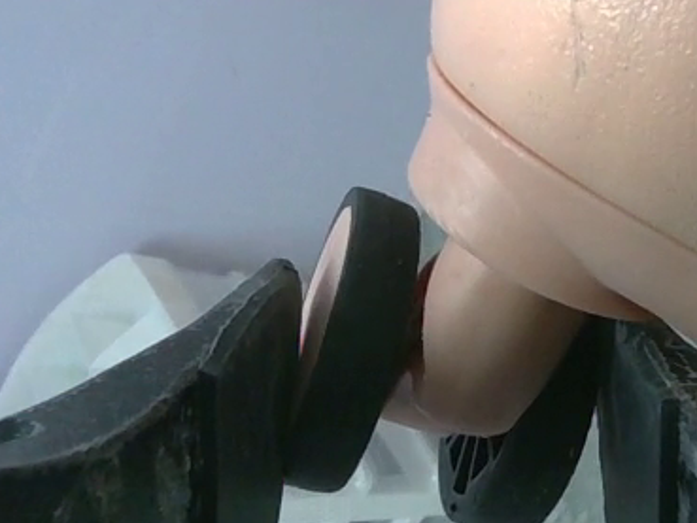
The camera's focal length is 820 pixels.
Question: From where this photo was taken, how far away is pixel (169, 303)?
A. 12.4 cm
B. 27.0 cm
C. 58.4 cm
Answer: C. 58.4 cm

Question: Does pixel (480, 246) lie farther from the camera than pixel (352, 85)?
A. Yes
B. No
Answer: B. No

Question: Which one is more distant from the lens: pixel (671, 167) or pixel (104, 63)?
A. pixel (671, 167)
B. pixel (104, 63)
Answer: B. pixel (104, 63)

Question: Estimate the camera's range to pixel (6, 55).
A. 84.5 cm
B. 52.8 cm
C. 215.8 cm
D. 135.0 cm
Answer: B. 52.8 cm

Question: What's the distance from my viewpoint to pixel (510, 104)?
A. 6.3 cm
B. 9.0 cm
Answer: B. 9.0 cm

